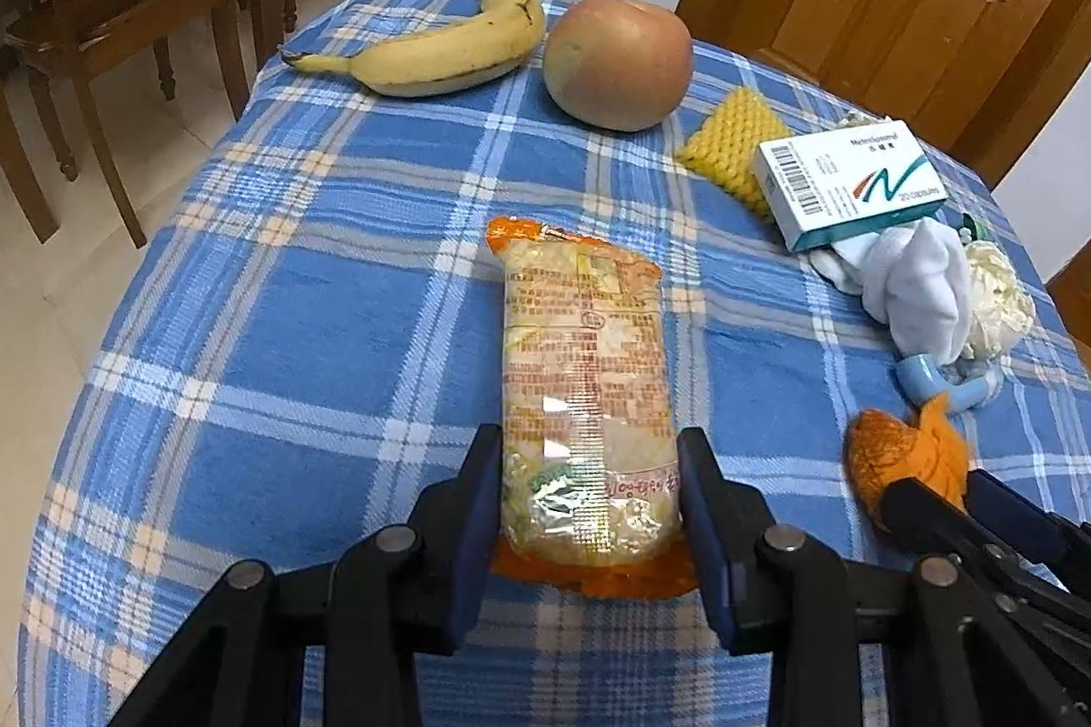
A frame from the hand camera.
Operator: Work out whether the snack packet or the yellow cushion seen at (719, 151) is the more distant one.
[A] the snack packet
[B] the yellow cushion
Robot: B
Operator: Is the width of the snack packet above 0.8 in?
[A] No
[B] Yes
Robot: B
